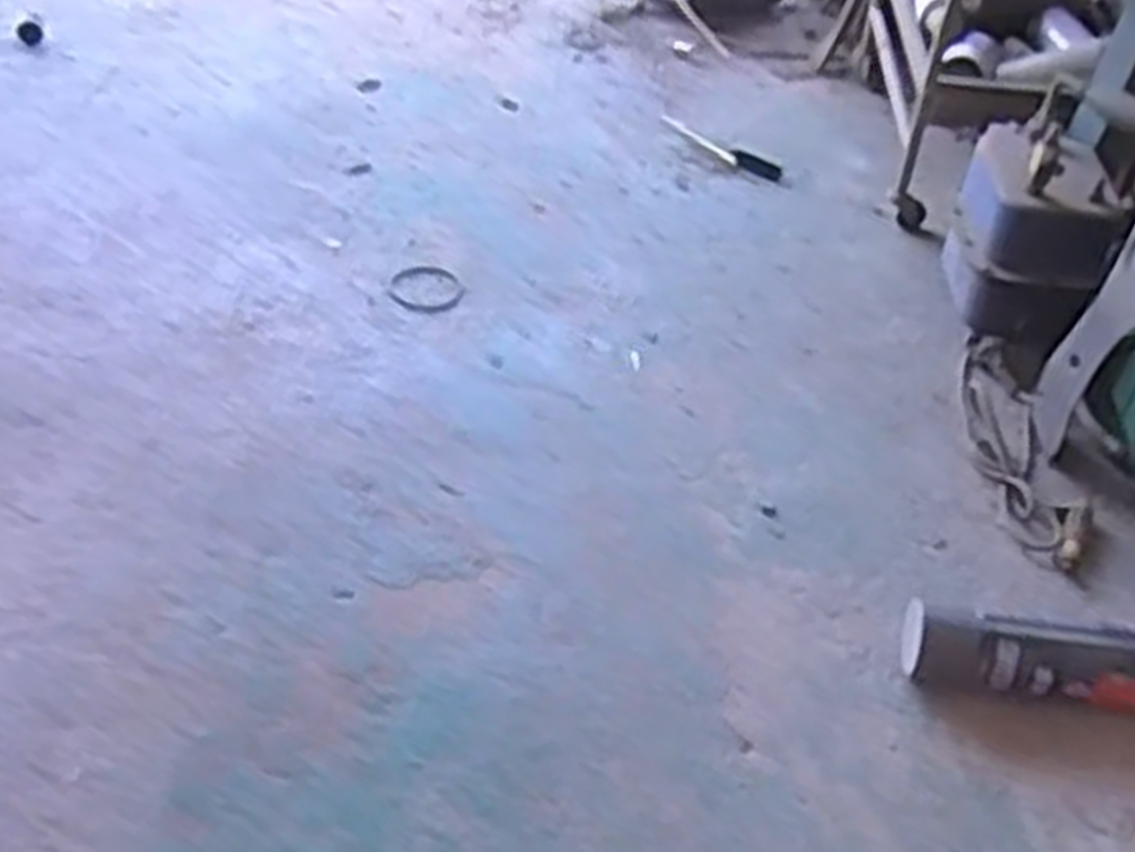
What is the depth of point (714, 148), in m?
1.704
